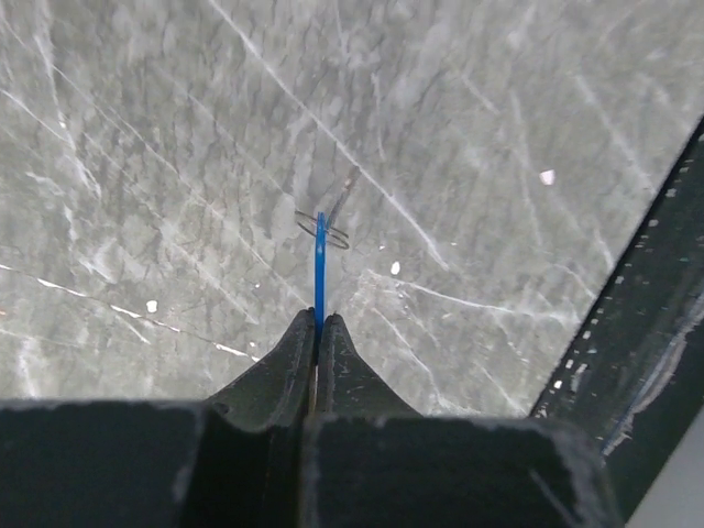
[request] Say how far the surface at 426,331 is from the surface at 311,226.
[reply] about 9.9 cm
[request] Could you tell me how far apart the surface at 112,220 and the surface at 149,154 really are?
[reply] about 4.1 cm
[request] Let me know the depth of the surface at 426,331.
[reply] about 30.0 cm
[request] What depth does the camera see the surface at 536,105 at?
[reply] about 27.5 cm
[request] how about the surface at 67,204, is it farther than 50 cm from the camera
[reply] no
[request] What's the range from the camera to the surface at 311,226?
[reply] about 27.3 cm
